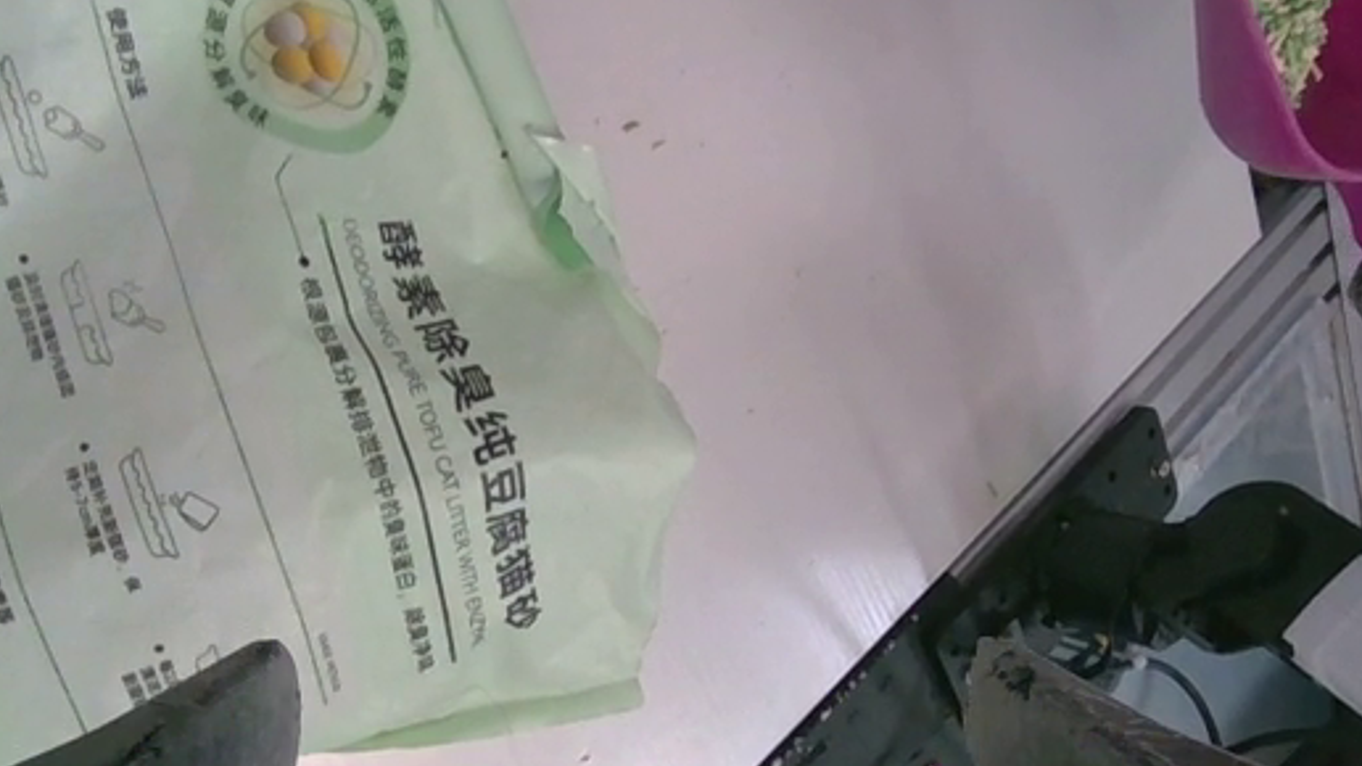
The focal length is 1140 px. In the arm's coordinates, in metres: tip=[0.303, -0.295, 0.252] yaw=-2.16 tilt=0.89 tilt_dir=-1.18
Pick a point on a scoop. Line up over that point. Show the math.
Scoop: at (1355, 138)
Going straight down, the gripper lands at: (307, 523)
Offset right in the picture ≈ 0.271 m
Offset up in the picture ≈ 0.095 m
Picture right, in the arm's axes = (cos(yaw), sin(yaw)) = (cos(-2.16), sin(-2.16)) = (-0.556, -0.831)
Picture up, in the arm's axes = (-sin(yaw), cos(yaw)) = (0.831, -0.556)
Move = offset right × picture right + offset up × picture up = 0.271 × (-0.556, -0.831) + 0.095 × (0.831, -0.556) = (-0.072, -0.278) m
New position = tip + move = (0.303, -0.295) + (-0.072, -0.278) = (0.231, -0.573) m
Distance to move = √((-0.072)² + (-0.278)²) = 0.287 m
Lined up to begin with (within 0.02 m)? 0.287 ≥ 0.02, so no
